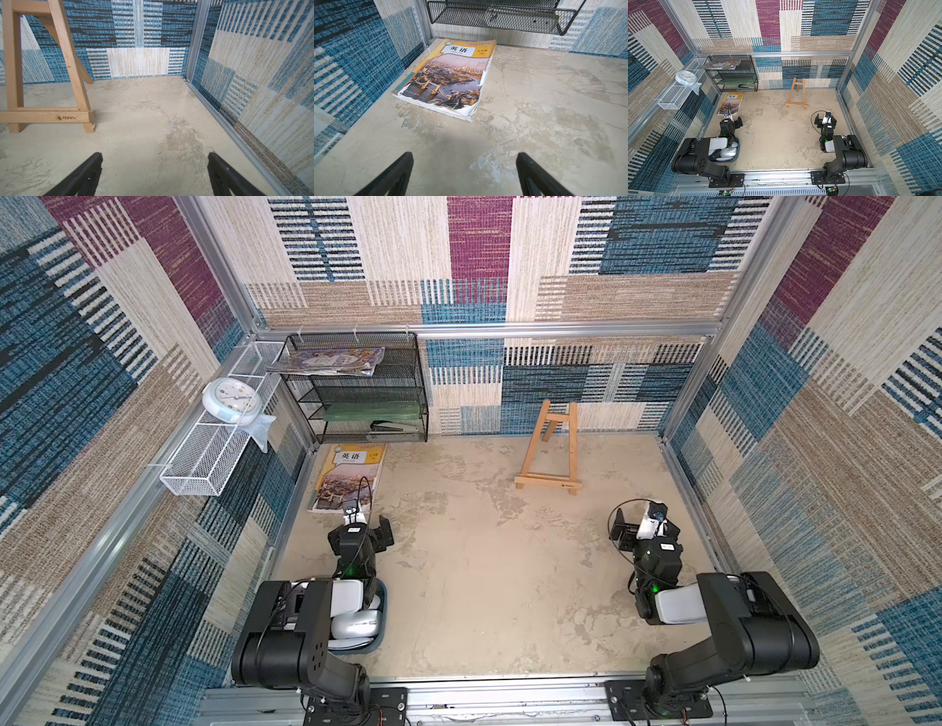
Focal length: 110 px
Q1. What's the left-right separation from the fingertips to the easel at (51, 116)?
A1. 19.9 centimetres to the left

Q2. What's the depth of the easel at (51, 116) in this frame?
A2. 20.9 centimetres

